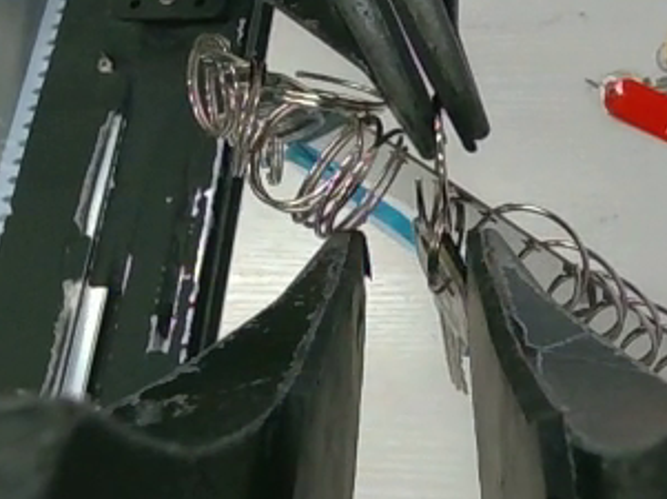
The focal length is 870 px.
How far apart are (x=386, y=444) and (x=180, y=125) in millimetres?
203

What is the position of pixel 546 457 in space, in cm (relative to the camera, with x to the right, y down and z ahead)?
(1.5, 1.4, 6.0)

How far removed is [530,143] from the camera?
431mm

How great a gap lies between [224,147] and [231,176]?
17 millimetres

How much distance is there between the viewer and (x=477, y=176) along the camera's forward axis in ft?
1.42

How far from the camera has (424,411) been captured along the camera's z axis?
0.40 metres

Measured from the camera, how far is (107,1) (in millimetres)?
514

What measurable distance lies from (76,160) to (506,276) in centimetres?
40.6

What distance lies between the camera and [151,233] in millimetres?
462

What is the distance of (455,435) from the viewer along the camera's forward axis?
15.63 inches

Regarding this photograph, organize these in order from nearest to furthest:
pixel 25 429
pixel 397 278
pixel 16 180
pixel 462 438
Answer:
1. pixel 25 429
2. pixel 462 438
3. pixel 397 278
4. pixel 16 180

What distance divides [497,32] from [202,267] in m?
0.20

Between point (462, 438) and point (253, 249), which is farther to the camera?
point (253, 249)

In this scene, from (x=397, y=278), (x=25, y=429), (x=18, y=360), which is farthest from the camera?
(x=18, y=360)

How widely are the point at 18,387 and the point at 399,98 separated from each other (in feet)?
1.19

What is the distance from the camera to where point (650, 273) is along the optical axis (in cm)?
39.7

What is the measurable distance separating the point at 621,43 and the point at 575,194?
0.294 ft

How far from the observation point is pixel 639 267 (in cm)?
39.9

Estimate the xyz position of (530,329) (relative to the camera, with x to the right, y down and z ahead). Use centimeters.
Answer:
(2.2, 0.9, 9.7)

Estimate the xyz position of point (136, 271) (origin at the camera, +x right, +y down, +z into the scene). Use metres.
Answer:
(-0.099, 0.010, 0.457)

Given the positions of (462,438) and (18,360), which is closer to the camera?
(462,438)

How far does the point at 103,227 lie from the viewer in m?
0.47

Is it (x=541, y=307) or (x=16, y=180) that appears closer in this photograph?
(x=541, y=307)
